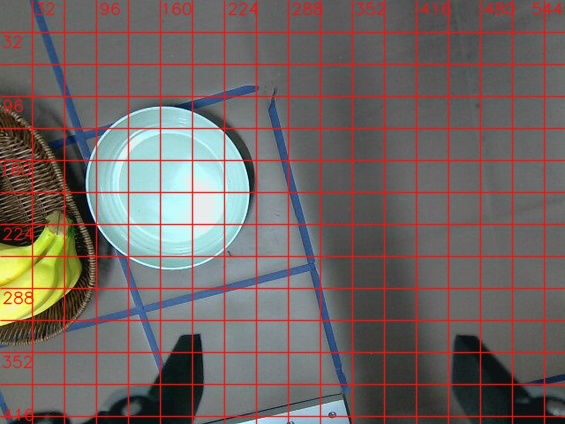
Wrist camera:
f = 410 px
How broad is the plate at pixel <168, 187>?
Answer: 20 cm
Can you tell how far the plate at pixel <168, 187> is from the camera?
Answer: 51 cm
